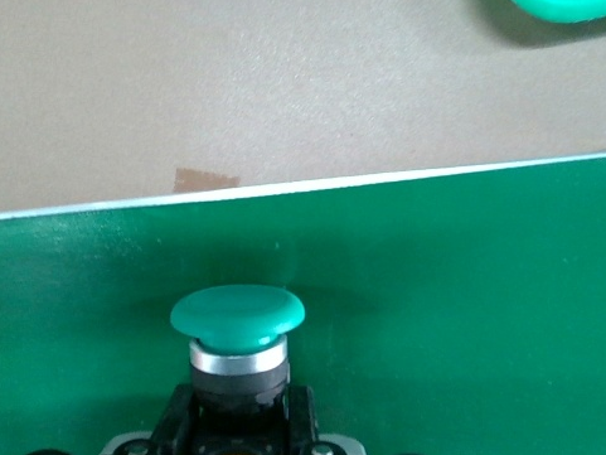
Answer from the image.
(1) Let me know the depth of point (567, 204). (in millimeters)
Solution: Approx. 155 millimeters.
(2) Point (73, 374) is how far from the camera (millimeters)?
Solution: Approx. 152 millimeters.
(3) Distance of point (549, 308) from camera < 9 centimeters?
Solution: No.
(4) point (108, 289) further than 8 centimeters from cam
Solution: Yes.
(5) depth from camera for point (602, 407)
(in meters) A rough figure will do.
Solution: Approx. 0.16 meters.
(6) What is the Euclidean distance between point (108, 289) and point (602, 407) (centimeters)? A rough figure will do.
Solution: Approx. 16 centimeters.
